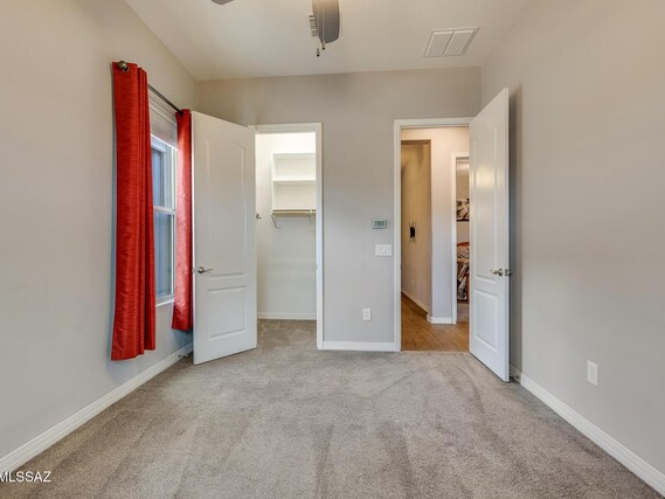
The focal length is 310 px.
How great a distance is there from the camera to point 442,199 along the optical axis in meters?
4.29

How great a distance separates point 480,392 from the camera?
2.31 m

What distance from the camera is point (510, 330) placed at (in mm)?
2605

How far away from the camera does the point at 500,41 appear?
2.71 meters

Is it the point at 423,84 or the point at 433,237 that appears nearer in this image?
the point at 423,84

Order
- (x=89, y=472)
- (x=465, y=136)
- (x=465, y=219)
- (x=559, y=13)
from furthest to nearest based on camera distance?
(x=465, y=219), (x=465, y=136), (x=559, y=13), (x=89, y=472)

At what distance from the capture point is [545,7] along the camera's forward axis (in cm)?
214

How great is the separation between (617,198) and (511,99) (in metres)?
1.34

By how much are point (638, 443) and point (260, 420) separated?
1.94m

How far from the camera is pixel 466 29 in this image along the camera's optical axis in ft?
8.39

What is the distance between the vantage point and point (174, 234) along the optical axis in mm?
2860

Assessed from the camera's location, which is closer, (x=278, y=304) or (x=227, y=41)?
(x=227, y=41)

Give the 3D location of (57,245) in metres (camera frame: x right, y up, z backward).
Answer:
(-1.52, 0.02, -1.67)

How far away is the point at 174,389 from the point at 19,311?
1155mm

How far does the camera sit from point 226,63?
9.79 feet

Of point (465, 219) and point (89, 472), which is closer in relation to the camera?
point (89, 472)

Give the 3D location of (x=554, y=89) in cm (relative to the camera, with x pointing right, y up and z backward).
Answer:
(144, 104, -206)

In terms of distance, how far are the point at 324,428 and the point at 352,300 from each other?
4.93ft

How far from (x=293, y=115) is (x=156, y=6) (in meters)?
1.38

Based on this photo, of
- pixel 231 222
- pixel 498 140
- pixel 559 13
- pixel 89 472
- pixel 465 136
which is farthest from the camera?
pixel 465 136

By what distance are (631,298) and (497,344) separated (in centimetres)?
116

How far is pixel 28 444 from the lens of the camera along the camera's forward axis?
1515mm

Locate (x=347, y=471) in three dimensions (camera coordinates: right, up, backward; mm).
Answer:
(70, -1061, -1485)
